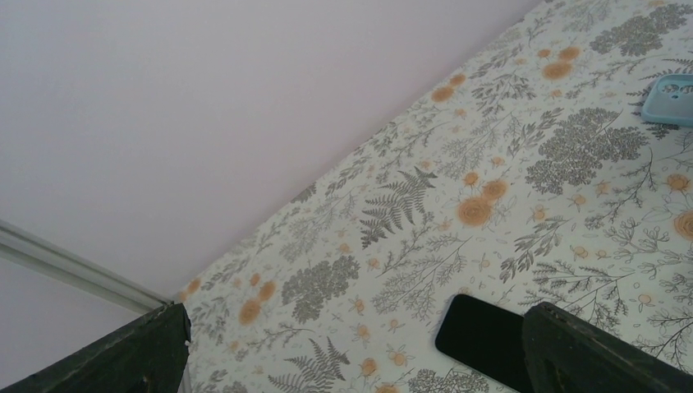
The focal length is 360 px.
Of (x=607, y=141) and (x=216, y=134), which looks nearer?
(x=607, y=141)

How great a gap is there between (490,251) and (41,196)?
0.594 metres

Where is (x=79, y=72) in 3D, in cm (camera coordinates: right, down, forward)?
(-32.2, -14.9, 42.4)

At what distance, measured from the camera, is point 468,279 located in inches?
16.59

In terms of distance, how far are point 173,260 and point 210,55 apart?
35.8 centimetres

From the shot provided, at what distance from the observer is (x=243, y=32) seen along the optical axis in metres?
0.479

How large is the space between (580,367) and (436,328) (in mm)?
359

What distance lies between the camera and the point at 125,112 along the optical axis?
1.537ft

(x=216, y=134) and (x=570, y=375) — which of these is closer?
(x=570, y=375)

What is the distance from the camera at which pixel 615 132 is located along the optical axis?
0.445m

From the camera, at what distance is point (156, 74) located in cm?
46.1

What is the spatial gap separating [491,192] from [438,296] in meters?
0.159

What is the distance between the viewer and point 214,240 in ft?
2.108

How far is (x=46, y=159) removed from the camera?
45.7 centimetres

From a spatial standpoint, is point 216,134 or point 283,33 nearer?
point 283,33

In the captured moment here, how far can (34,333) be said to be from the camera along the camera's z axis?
433 millimetres

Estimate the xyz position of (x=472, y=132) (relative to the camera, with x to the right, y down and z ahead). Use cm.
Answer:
(19.7, -9.9, 55.4)
